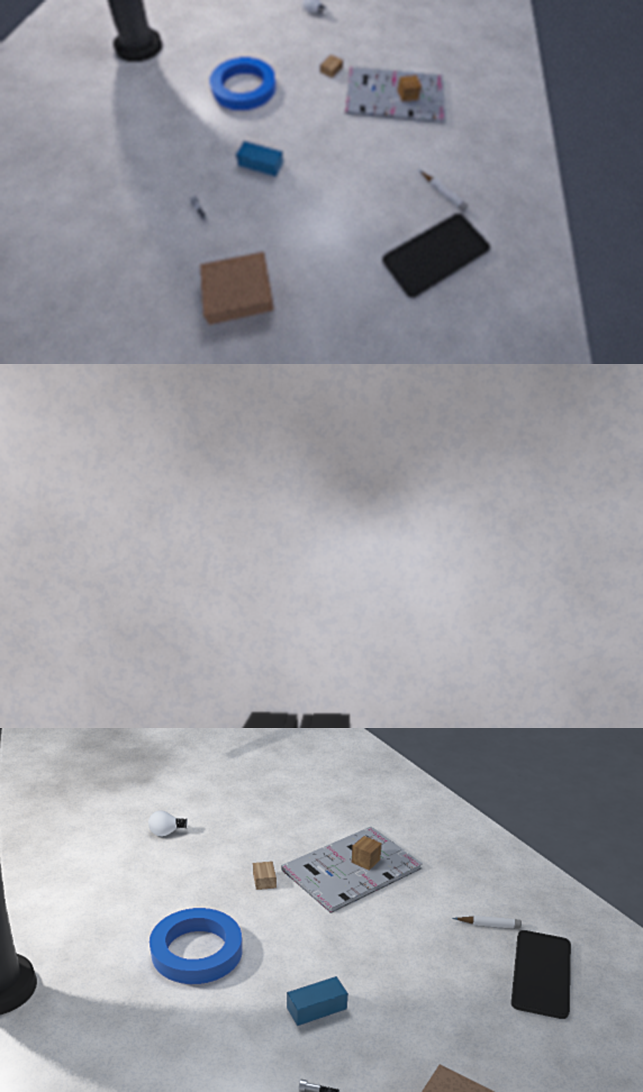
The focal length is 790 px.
The range from the camera to the spot at <380, 605> is 278 millimetres.
In camera coordinates, the spot at <558, 448> has a depth of 258 millimetres.
The range from the camera to the spot at <62, 389> is 273 millimetres.
In the real scene, the spot at <62, 389> and the spot at <54, 372> are separated by 6 millimetres, point to point.
The camera's distance to the spot at <405, 637> comes out to 280 millimetres.
Measured from the camera, the spot at <512, 681> is 279 millimetres away.
The scene depth at the spot at <54, 372> is 272 millimetres.
The depth of the spot at <405, 711> is 286 millimetres.
